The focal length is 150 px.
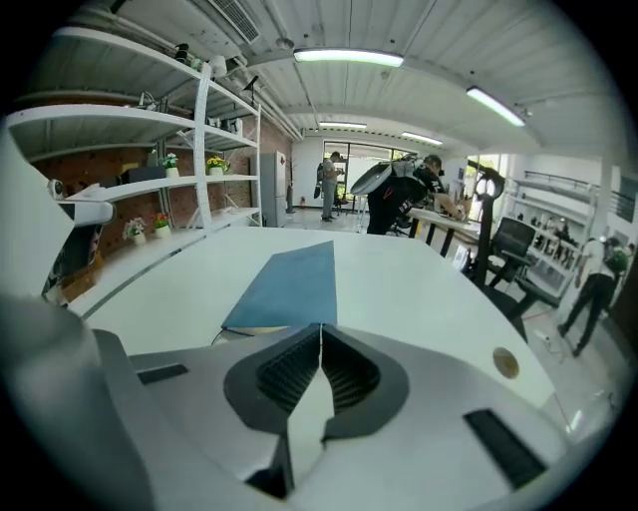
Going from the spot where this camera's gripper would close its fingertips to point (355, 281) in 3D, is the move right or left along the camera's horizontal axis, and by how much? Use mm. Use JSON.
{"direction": "right", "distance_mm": 72}

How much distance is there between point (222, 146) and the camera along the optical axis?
1.407 meters

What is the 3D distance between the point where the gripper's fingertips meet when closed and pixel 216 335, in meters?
0.142

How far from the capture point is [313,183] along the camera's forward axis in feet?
16.904

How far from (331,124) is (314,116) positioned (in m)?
0.584

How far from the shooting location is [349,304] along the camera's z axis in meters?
0.225

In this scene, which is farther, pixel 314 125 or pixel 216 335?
pixel 314 125

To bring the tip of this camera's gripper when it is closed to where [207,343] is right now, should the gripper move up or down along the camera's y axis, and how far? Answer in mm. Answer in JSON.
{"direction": "down", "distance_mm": 58}

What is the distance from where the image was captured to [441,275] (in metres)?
0.307

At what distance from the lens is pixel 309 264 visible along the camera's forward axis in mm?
267

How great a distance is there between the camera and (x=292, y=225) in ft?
11.048

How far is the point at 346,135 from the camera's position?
4.303 metres

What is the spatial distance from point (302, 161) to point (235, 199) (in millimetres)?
3544

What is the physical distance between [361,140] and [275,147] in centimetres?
288.9

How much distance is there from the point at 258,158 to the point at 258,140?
23.7 cm

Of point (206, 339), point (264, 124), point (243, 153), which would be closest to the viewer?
point (206, 339)

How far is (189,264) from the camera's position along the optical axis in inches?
11.70

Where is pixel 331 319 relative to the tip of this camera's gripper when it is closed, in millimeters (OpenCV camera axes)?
(17, 15, 39)

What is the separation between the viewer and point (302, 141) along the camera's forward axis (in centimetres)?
451.5

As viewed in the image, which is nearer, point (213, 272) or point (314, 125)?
point (213, 272)

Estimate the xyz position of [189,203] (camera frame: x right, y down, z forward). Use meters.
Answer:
(-1.538, -0.583, 1.387)

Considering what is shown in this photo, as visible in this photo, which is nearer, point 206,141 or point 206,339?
point 206,339

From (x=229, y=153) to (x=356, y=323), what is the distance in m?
2.713

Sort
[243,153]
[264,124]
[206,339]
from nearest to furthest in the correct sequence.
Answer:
1. [206,339]
2. [243,153]
3. [264,124]

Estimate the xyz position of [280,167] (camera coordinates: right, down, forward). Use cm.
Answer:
(-76.9, -162.4, 258.0)

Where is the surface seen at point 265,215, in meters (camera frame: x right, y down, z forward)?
(-1.077, -0.732, 2.776)

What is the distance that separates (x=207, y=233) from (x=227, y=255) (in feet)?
3.300
